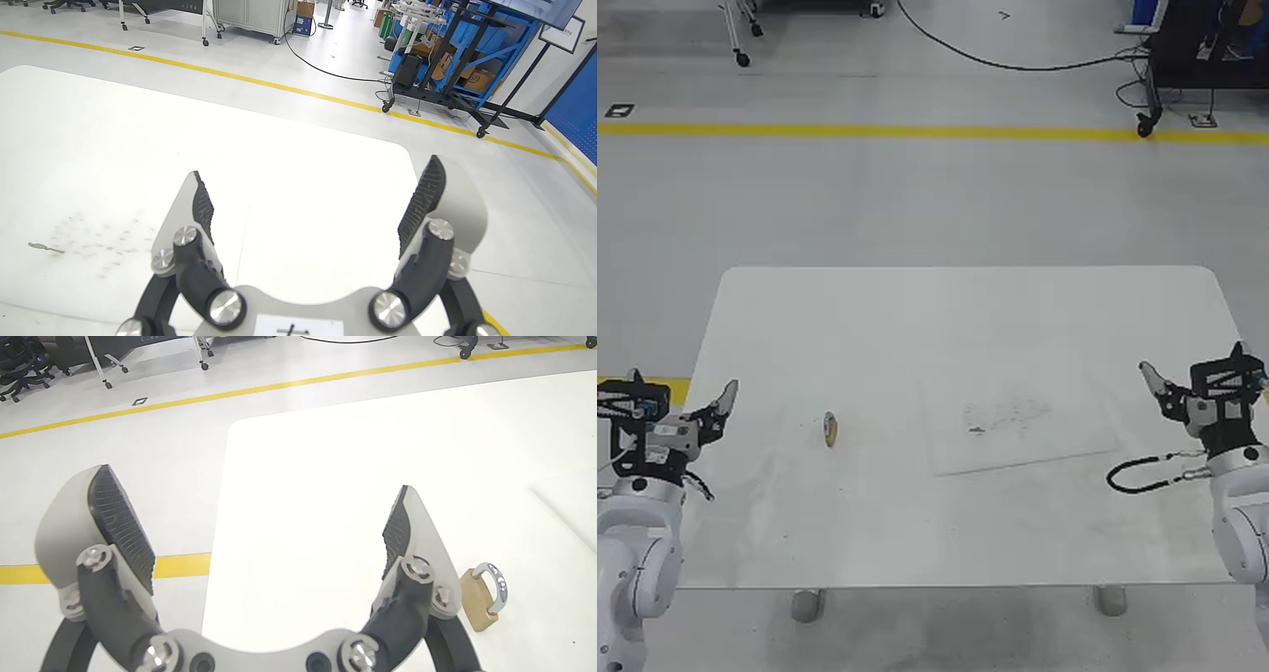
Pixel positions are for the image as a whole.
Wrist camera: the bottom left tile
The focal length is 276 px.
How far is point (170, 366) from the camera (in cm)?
292.5
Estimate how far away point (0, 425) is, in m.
2.756
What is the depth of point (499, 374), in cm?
170.8
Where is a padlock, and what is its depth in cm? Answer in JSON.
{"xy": [480, 601], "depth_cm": 22.4}
